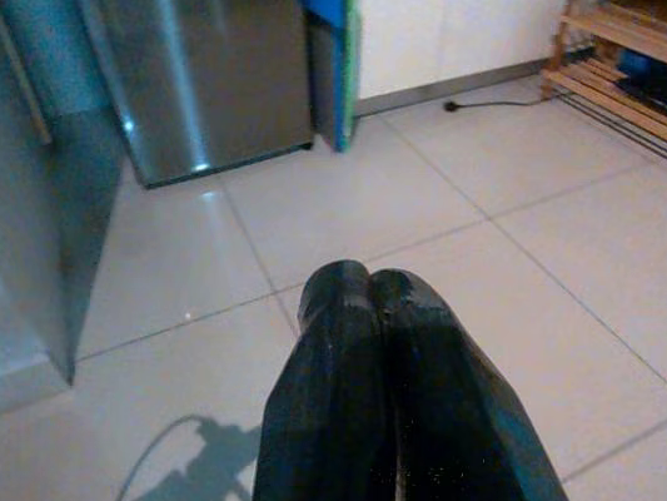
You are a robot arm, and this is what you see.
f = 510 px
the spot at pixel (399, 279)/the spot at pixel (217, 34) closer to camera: spot at pixel (399, 279)
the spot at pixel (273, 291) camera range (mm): 1047
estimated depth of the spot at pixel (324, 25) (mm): 1189
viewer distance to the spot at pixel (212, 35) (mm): 1118
